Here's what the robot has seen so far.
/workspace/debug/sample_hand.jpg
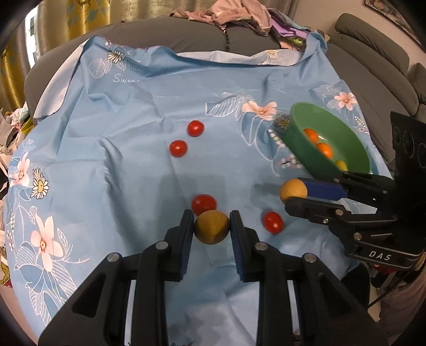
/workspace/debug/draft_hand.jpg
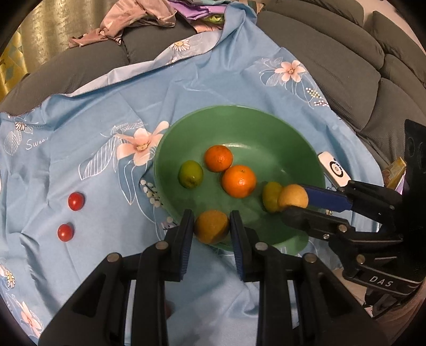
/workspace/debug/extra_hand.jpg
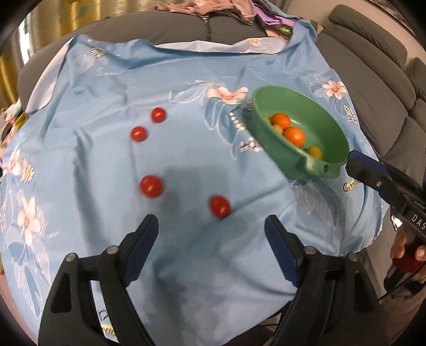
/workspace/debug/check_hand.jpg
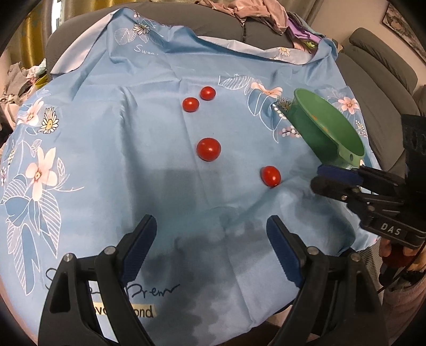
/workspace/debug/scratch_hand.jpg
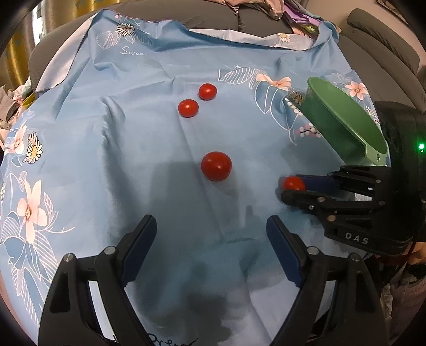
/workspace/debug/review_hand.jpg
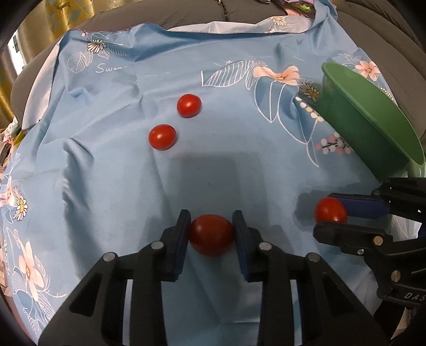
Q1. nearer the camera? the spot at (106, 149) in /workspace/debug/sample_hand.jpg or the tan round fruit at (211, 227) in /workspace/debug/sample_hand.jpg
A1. tan round fruit at (211, 227) in /workspace/debug/sample_hand.jpg

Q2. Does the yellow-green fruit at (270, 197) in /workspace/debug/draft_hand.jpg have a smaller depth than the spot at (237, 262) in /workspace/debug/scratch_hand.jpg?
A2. no

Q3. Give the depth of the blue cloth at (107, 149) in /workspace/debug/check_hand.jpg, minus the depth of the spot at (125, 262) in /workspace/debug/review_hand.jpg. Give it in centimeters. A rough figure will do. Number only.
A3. 11

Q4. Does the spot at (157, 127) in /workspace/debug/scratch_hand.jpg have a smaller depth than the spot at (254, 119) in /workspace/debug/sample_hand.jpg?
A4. yes

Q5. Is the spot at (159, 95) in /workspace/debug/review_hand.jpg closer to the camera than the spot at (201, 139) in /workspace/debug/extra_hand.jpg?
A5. yes

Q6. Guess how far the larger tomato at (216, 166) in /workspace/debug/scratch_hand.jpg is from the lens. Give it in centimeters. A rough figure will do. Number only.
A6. 16

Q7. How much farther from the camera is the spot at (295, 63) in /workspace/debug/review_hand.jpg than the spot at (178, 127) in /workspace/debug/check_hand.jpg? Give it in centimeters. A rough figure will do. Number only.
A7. 5

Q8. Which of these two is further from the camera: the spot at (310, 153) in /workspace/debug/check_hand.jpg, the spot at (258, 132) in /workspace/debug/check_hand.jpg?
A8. spot at (258, 132) in /workspace/debug/check_hand.jpg

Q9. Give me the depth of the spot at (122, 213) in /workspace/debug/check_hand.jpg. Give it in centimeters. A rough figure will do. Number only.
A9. 13

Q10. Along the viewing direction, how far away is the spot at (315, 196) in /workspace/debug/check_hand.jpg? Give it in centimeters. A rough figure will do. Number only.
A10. 20

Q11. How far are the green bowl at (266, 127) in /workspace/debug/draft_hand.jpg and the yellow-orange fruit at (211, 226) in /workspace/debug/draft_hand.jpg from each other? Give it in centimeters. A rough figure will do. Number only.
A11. 20

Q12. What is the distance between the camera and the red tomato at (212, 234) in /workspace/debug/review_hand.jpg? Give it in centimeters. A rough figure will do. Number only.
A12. 10

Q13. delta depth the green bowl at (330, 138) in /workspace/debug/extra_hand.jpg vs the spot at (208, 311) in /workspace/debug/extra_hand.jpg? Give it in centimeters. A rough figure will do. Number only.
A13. 14

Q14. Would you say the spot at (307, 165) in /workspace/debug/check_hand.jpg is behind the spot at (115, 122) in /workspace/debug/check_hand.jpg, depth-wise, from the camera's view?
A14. yes

